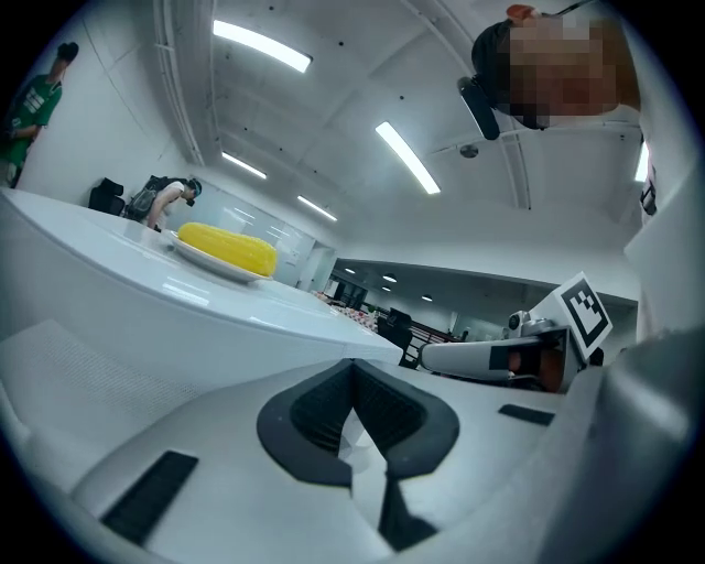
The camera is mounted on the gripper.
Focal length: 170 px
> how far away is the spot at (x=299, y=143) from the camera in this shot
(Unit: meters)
around 3.18 m
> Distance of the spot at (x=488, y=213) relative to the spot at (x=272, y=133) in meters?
around 5.00 m
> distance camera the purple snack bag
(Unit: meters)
not in frame
